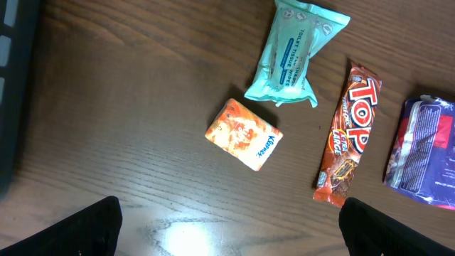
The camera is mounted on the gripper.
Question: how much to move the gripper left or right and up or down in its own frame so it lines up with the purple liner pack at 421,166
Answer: It's 236 mm right and 93 mm down in the gripper's frame.

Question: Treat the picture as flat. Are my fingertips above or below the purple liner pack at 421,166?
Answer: The fingertips appear below the purple liner pack at 421,166 in the picture.

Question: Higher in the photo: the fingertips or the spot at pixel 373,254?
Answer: In the photo, the fingertips appear higher than the spot at pixel 373,254.

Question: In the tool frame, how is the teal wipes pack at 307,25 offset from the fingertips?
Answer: The TCP reaches the teal wipes pack at 307,25 after a tool-frame translation of 83 mm right, 64 mm up and 195 mm forward.

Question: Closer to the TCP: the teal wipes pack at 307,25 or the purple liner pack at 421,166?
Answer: The teal wipes pack sits closer.

